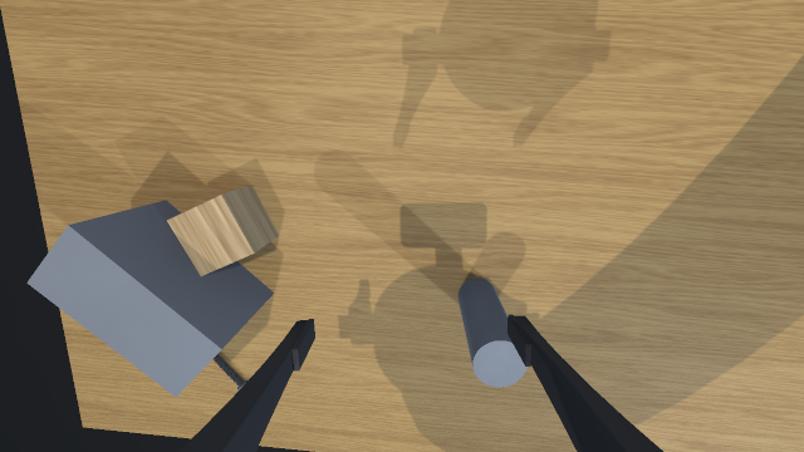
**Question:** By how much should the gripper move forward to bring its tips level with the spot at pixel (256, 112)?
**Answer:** Approx. 144 millimeters

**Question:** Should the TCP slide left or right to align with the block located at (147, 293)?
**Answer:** Left

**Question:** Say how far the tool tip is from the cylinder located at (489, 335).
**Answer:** Approx. 85 millimeters

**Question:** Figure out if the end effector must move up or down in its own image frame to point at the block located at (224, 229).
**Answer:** Up

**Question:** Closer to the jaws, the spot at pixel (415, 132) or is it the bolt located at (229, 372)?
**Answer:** The spot at pixel (415, 132)

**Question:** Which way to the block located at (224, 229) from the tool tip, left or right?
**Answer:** Left

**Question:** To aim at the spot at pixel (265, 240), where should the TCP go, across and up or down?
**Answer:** Left 106 millimeters; up 2 millimeters

